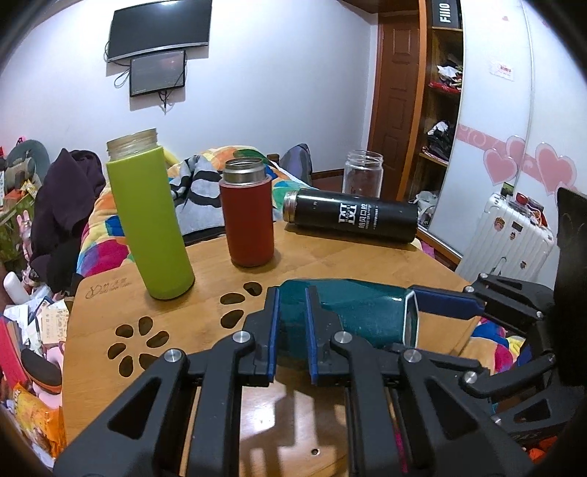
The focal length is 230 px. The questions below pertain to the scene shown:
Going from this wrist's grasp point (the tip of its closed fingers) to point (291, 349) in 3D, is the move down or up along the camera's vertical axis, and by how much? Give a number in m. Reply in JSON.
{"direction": "down", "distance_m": 0.034}

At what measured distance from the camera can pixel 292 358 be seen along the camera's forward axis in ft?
0.420

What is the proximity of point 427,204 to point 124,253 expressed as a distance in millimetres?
1730

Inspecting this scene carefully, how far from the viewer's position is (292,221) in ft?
1.139

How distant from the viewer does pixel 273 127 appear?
1749mm

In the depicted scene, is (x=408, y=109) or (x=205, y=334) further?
(x=408, y=109)

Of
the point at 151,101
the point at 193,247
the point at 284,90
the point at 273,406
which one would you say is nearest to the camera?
the point at 273,406

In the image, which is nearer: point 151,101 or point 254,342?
point 254,342

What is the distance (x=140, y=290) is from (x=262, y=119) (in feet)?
5.786

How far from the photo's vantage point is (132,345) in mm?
164

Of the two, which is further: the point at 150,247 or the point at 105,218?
the point at 105,218

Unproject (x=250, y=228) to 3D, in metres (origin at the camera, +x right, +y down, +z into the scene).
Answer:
(-0.049, -0.011, 0.252)

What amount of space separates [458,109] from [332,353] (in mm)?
1849

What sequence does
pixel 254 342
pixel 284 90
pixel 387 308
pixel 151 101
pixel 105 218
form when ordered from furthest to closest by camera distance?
pixel 284 90 > pixel 151 101 > pixel 105 218 > pixel 387 308 > pixel 254 342

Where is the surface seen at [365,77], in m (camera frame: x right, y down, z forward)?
(0.776, -1.720, 1.900)

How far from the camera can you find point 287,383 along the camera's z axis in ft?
0.504

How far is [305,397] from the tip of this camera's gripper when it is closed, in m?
0.091

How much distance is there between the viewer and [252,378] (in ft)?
0.219

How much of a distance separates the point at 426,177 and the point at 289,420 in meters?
1.844

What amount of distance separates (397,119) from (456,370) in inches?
94.48

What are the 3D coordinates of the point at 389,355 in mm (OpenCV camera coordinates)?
(36, 44, 71)

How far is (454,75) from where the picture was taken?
0.885 metres

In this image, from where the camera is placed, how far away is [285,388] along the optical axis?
0.490 ft

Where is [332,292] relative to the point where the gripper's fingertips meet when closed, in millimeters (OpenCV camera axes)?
(24, -1, 4)

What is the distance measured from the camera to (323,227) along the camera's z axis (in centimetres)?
34.0

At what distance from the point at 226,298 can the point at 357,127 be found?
2.471m

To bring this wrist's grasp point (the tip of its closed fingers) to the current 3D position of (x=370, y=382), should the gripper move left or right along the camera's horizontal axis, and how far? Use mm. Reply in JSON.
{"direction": "right", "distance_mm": 23}
